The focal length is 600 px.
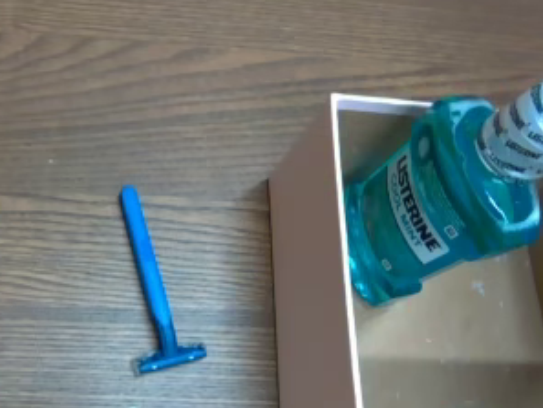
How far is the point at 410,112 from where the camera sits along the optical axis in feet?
1.08

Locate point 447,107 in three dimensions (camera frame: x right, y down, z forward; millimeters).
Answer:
(76, -43, 290)

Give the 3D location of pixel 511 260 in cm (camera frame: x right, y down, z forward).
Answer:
(15.7, 3.9, 43.6)

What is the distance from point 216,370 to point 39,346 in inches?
4.08

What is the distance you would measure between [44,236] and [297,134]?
0.608 ft

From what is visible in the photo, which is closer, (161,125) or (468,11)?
(161,125)

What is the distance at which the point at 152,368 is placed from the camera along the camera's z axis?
1.073ft

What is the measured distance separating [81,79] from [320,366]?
0.24 metres

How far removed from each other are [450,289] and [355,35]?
0.20m

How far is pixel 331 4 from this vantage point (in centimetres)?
47.9

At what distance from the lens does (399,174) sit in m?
0.31

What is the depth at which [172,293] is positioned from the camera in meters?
0.35

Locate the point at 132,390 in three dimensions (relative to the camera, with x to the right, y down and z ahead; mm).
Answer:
(-78, 106, 324)

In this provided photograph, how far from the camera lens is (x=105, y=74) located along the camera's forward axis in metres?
0.40

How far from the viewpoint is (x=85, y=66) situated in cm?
39.3

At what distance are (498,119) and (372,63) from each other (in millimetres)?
230

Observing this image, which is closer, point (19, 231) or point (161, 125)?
point (19, 231)

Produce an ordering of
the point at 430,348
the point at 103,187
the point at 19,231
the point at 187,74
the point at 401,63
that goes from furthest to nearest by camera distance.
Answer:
1. the point at 401,63
2. the point at 187,74
3. the point at 430,348
4. the point at 103,187
5. the point at 19,231

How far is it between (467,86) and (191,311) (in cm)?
27.8

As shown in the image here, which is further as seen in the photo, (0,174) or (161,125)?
(161,125)

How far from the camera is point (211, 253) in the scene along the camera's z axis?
371 mm

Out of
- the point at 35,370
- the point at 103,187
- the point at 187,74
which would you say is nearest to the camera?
the point at 35,370

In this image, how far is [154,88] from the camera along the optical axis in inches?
15.88
